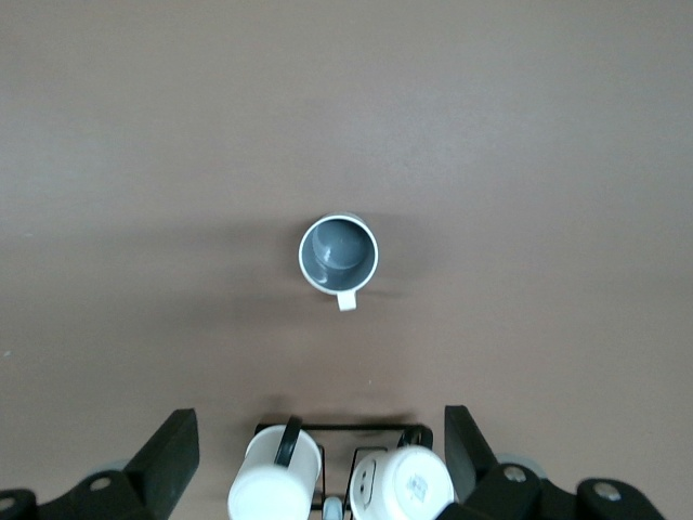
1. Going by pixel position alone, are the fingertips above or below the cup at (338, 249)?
Below
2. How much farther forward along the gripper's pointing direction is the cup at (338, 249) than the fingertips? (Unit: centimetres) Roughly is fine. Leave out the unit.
37
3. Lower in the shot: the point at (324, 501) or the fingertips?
The point at (324, 501)
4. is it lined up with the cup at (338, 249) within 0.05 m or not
Yes
